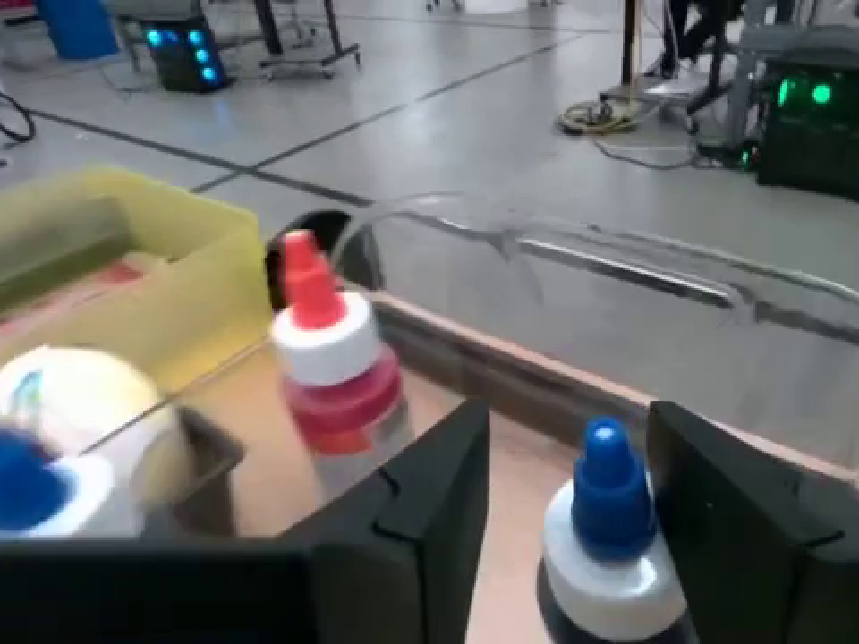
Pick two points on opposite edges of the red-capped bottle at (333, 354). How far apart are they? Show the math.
True span ≈ 2.8 cm
Edge pixels: (286, 375), (378, 335)
Apparent span = √((378 - 286)² + (375 - 335)²) = 100 px
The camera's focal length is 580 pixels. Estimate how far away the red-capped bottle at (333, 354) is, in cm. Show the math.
Distance = focal length · true span / apparent span = 580 · 2.8 / 100 = 16.2 cm
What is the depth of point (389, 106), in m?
3.537
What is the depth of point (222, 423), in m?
0.275
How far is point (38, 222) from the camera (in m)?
0.367
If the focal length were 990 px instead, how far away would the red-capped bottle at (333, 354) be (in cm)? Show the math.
Distance = focal length · true span / apparent span = 990 · 2.8 / 100 = 27.7 cm
